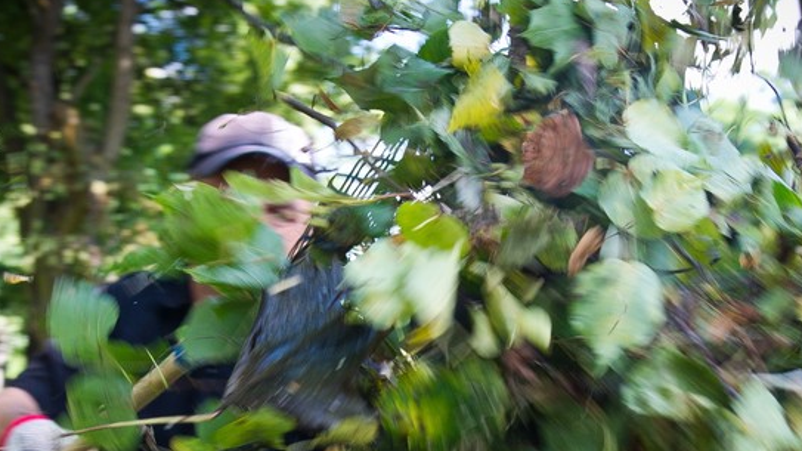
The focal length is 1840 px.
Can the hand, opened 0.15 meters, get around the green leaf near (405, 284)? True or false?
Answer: True
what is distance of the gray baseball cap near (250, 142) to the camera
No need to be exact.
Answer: The depth of the gray baseball cap near (250, 142) is 3.4 meters.
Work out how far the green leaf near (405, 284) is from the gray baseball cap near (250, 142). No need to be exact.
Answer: The straight-line distance between the green leaf near (405, 284) and the gray baseball cap near (250, 142) is 1.4 meters.
